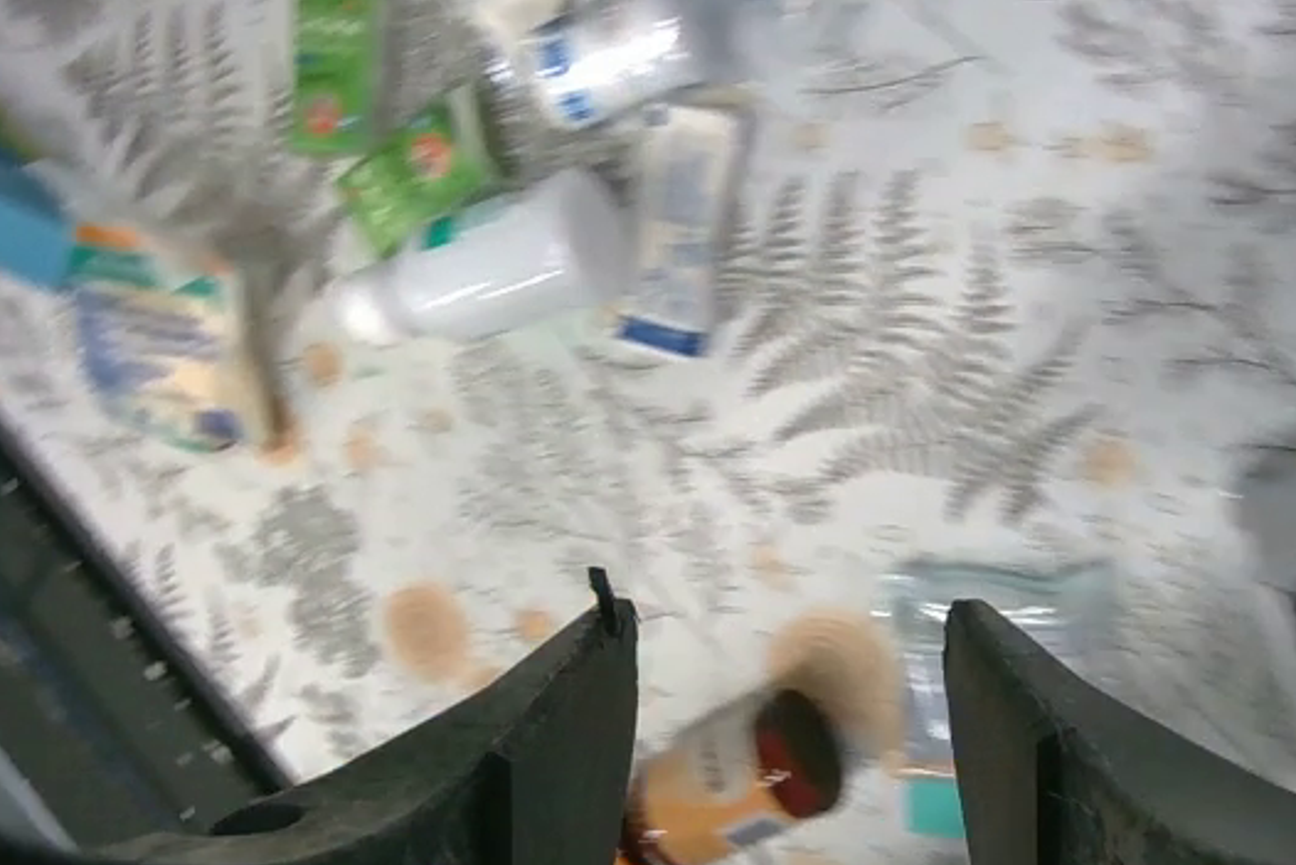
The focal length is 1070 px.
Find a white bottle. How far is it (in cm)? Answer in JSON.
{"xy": [528, 259], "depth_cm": 34.3}
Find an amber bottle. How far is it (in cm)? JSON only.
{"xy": [745, 777], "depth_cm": 35.2}
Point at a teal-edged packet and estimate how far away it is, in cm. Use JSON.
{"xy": [1058, 605], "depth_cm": 34.5}
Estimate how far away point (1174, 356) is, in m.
0.327
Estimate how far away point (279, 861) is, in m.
0.061
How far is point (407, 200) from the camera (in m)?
0.379
